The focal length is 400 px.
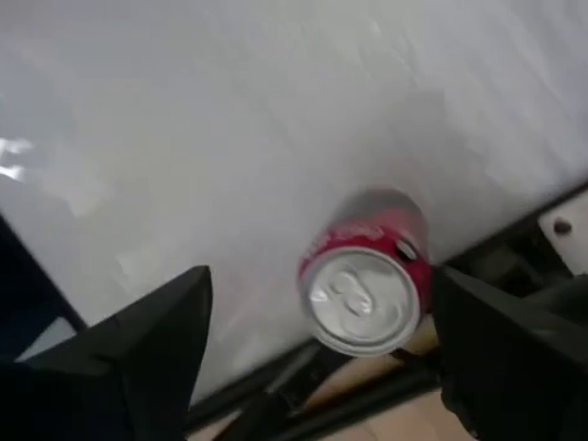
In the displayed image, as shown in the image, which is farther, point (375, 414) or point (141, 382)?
point (375, 414)

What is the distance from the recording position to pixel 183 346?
8.2 cm

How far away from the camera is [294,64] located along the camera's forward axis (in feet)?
0.91

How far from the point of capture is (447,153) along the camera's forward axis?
0.861 feet

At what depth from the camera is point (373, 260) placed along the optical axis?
0.18 metres

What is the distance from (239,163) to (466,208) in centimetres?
16.7

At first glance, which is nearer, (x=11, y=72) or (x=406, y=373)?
(x=406, y=373)

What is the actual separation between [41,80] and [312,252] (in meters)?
0.31

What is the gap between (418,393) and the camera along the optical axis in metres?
0.29

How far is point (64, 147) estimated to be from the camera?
0.35m

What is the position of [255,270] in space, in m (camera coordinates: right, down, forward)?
(-0.032, 0.041, 0.328)

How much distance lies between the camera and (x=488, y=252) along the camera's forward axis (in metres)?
0.26

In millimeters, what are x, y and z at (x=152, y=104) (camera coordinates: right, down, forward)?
(-114, -93, 317)

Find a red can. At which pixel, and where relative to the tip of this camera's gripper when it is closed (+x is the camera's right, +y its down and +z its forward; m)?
(368, 288), offset (0.024, 0.012, 0.070)

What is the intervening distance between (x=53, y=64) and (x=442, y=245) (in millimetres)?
349

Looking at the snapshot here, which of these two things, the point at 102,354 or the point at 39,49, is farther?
the point at 39,49

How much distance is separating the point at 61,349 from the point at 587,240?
272 mm

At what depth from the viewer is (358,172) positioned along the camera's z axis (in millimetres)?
283
